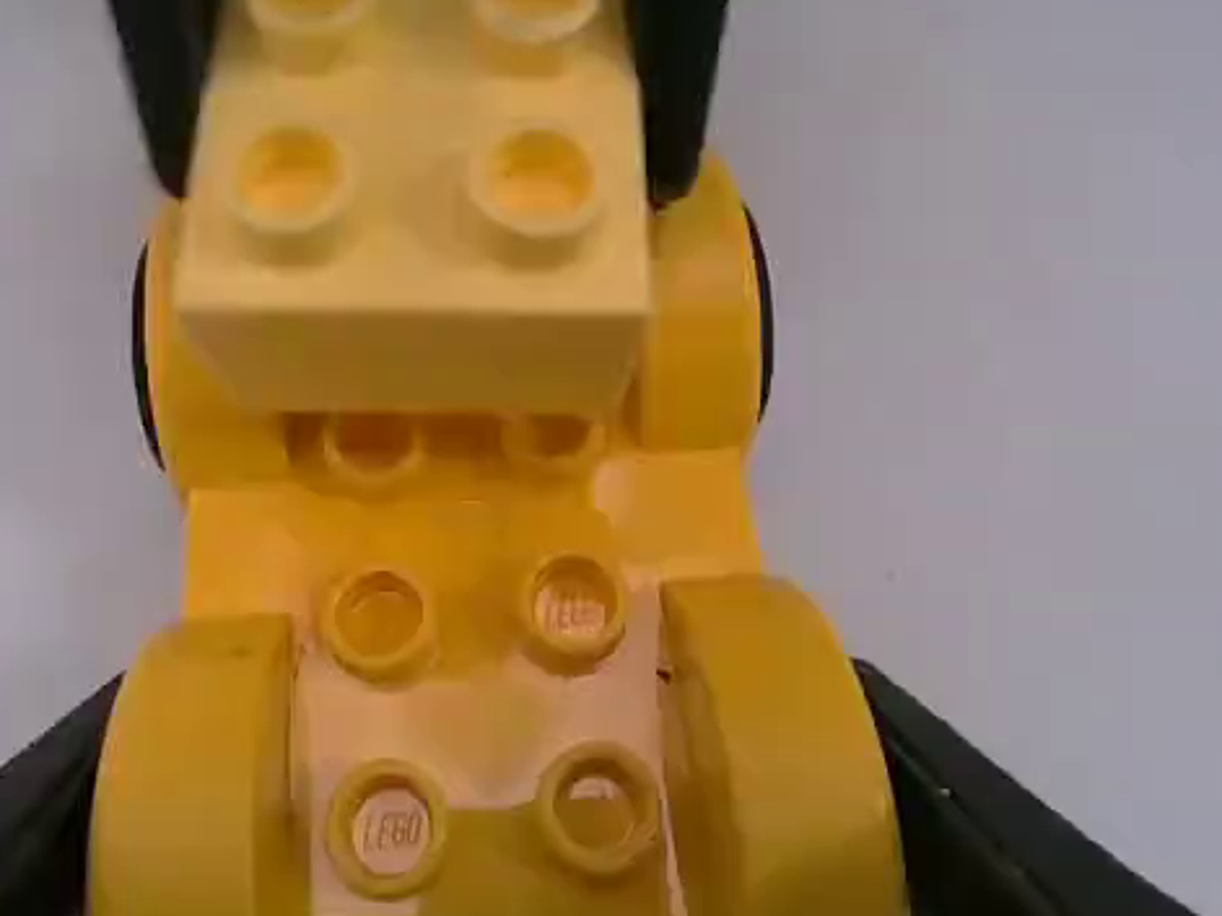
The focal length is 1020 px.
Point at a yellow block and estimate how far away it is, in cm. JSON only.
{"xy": [413, 219], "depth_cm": 7.1}
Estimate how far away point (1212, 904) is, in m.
0.097
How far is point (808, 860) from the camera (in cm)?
6.5
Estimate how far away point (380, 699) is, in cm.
8.5
